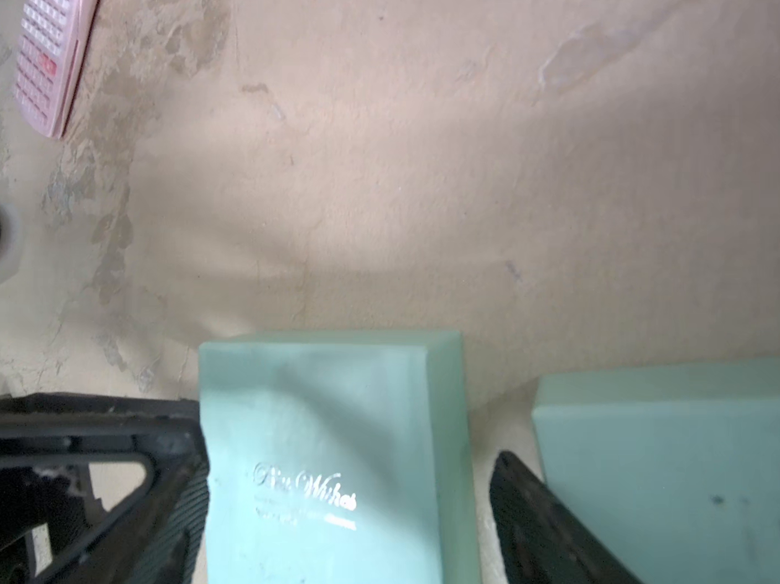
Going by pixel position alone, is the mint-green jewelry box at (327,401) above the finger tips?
yes
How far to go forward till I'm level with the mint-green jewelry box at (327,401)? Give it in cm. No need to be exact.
approximately 2 cm
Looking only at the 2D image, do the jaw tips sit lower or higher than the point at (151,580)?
higher
